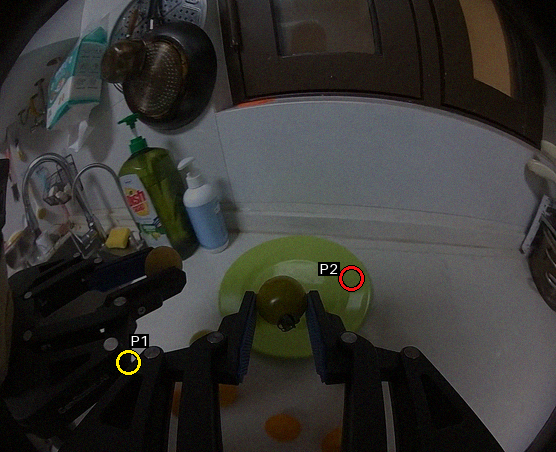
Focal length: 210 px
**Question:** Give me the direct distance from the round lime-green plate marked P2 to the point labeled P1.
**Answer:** Roughly 295 millimetres.

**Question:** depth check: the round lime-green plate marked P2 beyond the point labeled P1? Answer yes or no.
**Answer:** Yes.

